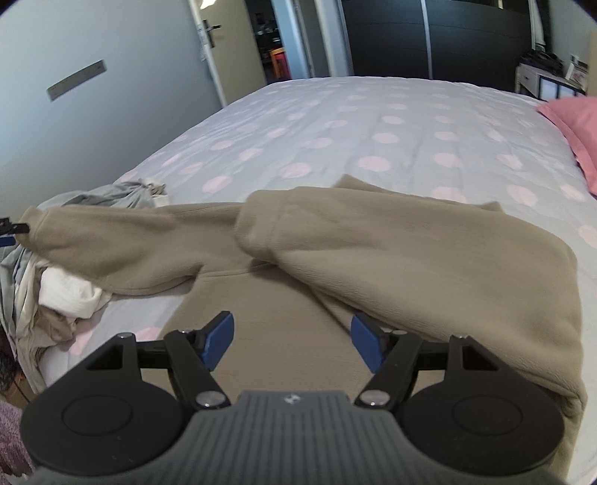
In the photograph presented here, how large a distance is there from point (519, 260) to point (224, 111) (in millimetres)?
1306

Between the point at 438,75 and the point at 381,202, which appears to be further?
the point at 438,75

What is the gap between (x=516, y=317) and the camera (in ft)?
0.637

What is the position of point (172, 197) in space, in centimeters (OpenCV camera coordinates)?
(-29.8, -13.2, 62.3)

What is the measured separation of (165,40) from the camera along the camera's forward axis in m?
1.390

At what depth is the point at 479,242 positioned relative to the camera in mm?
248

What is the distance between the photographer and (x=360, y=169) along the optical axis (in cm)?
54.4

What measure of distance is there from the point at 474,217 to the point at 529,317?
0.420 ft

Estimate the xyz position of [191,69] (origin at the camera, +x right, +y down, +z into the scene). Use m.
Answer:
(-0.781, -1.374, 1.669)

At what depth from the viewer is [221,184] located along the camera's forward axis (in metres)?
0.609

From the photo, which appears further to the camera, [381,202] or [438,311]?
[381,202]

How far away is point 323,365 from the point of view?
0.881ft

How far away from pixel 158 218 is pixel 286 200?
0.268 metres

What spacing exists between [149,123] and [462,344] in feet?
6.682

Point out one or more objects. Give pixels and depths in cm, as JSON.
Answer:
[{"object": "bed", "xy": [373, 131], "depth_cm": 67.8}, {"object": "tan fleece sweater", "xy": [373, 261], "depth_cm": 28.5}]

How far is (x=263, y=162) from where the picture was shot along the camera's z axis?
652 mm

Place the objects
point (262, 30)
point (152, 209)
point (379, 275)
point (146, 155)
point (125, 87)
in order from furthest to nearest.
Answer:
point (262, 30) → point (146, 155) → point (125, 87) → point (152, 209) → point (379, 275)

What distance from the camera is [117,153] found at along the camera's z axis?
1.452 m
